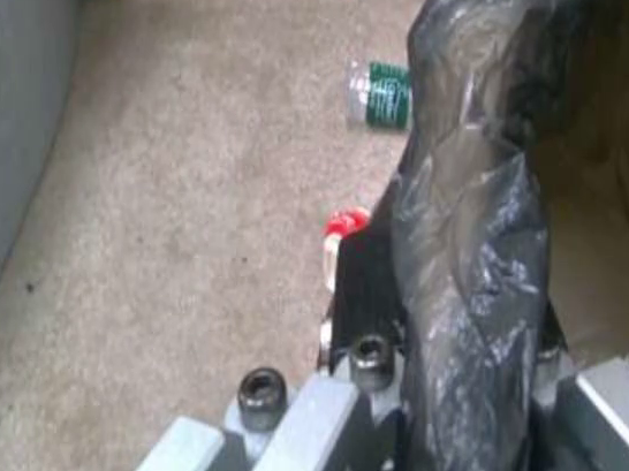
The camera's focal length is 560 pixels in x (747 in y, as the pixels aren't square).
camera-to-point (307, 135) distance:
79.7 centimetres
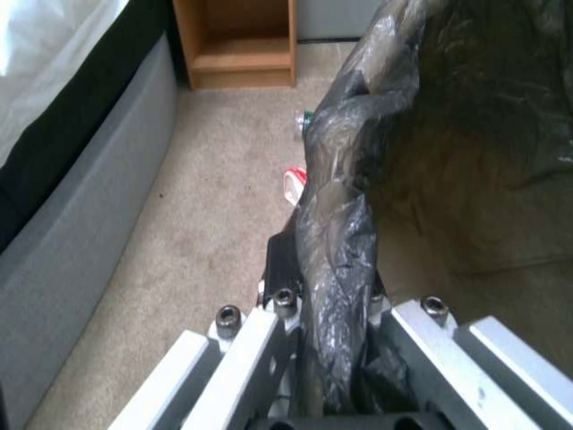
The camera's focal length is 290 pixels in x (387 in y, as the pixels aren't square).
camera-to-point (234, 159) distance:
92.7 centimetres
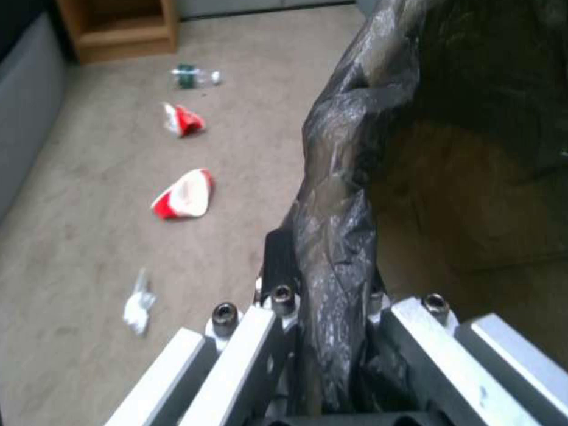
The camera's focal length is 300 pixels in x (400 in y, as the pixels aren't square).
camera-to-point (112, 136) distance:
104.0 centimetres
